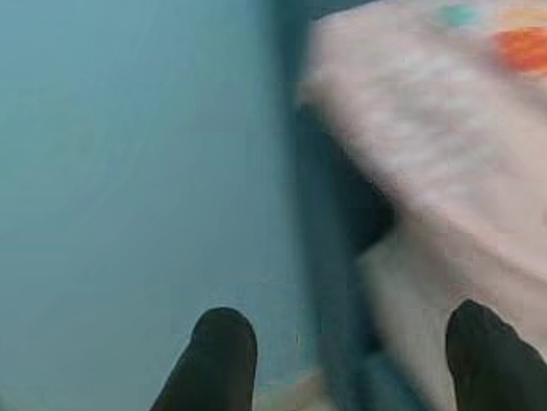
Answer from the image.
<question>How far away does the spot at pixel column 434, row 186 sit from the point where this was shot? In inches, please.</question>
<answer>21.2 inches</answer>
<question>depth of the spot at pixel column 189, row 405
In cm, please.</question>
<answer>7.6 centimeters</answer>
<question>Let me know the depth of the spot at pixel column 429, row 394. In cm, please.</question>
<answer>64.0 centimeters</answer>
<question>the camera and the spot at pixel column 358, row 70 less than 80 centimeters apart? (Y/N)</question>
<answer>Y</answer>
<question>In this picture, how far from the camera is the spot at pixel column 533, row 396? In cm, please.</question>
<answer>7.6 centimeters</answer>
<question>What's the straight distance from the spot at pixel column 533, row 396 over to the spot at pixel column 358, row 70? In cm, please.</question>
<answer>49.6 centimeters</answer>
